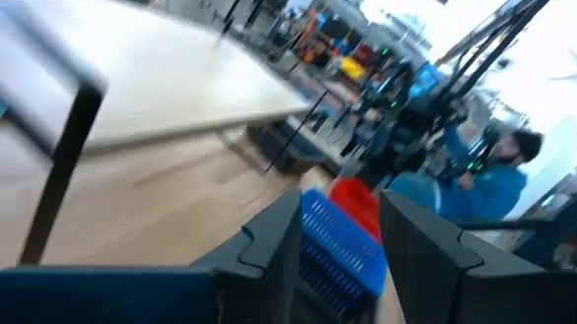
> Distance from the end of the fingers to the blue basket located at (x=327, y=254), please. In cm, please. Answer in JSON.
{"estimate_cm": 29.2}
